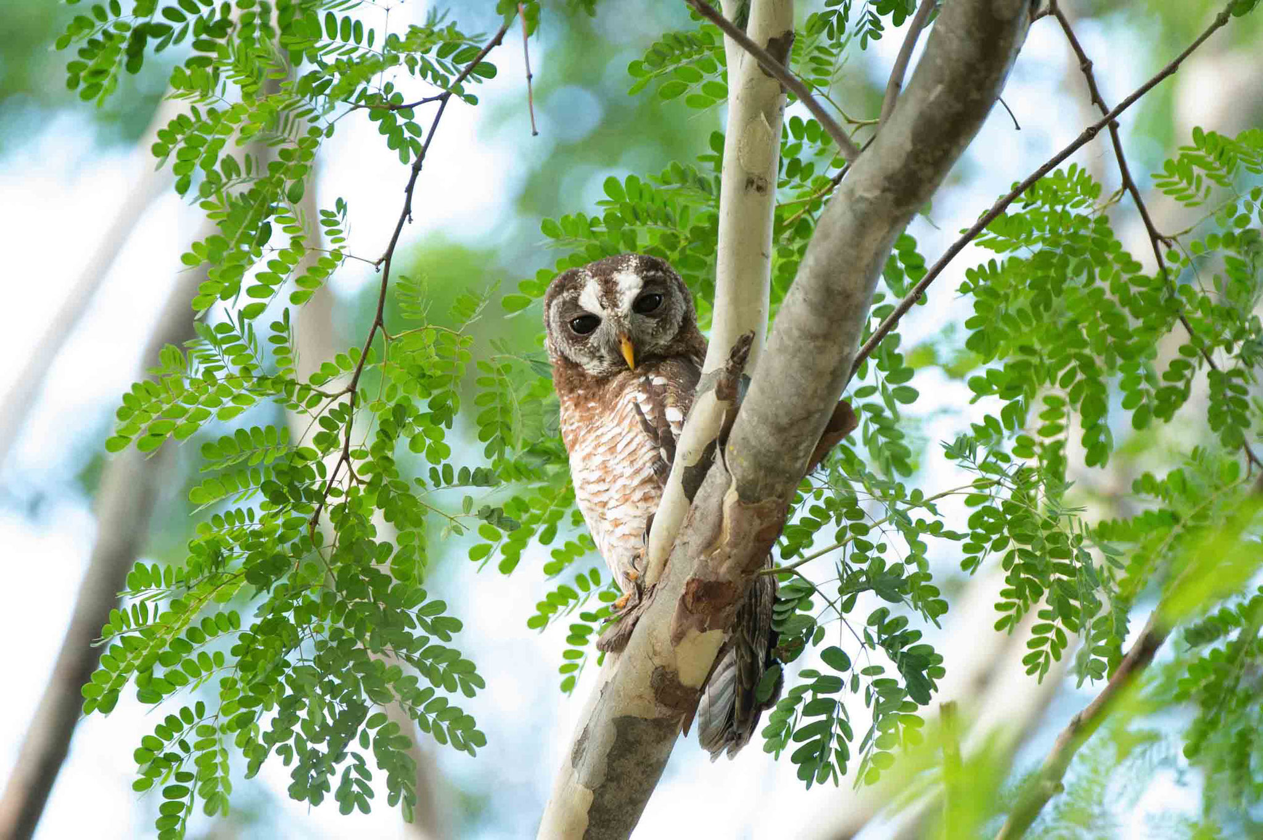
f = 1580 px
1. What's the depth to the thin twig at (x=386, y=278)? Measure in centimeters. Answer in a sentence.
In camera coordinates, the thin twig at (x=386, y=278) has a depth of 102.9 cm.
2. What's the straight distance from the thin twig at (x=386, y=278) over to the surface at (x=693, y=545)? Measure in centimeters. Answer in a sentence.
As the crow flies, the thin twig at (x=386, y=278) to the surface at (x=693, y=545) is 27.3 cm.
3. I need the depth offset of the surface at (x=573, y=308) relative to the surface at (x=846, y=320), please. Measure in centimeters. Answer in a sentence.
Depth-wise, the surface at (x=573, y=308) exceeds the surface at (x=846, y=320) by 53.4 cm.
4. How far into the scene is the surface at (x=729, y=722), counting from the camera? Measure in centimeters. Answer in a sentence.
The depth at the surface at (x=729, y=722) is 119.3 cm.
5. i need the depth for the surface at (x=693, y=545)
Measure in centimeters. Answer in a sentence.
Measured from the camera, the surface at (x=693, y=545) is 93.7 cm away.
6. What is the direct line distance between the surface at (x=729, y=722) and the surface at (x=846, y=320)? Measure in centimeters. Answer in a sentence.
The 3D distance between the surface at (x=729, y=722) and the surface at (x=846, y=320) comes to 48.3 cm.
